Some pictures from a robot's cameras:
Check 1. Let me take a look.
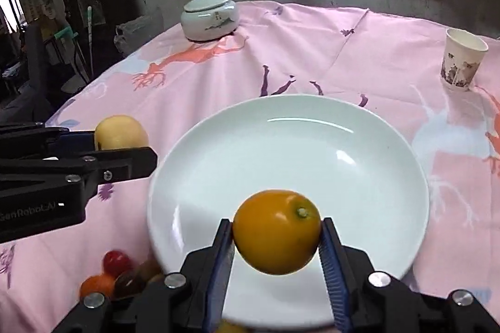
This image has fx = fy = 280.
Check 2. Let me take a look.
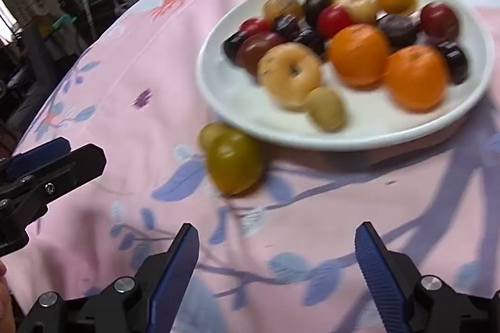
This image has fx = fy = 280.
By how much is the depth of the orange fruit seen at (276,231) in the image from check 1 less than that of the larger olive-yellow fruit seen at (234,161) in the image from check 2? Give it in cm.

6.3 cm

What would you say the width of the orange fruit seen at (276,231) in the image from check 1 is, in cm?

3.5 cm

